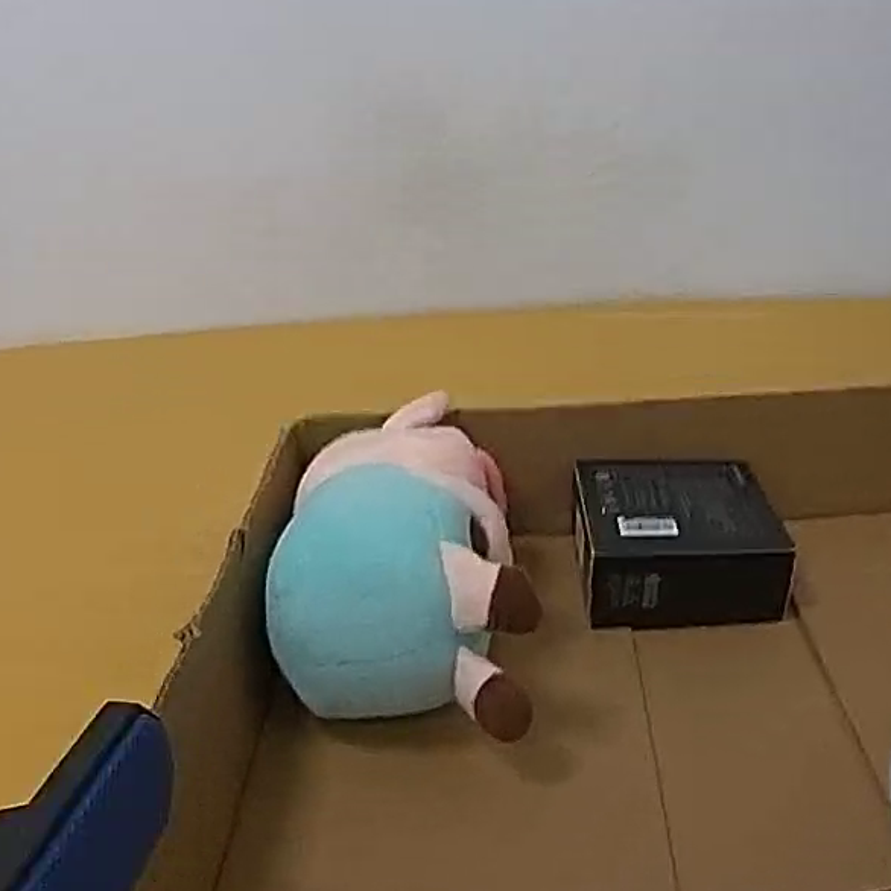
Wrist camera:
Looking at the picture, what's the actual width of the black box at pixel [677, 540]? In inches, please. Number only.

4.1

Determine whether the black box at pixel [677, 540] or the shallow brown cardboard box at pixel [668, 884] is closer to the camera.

shallow brown cardboard box

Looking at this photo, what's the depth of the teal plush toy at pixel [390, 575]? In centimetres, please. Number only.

35.0

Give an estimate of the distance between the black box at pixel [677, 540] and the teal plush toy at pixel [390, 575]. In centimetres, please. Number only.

15.4

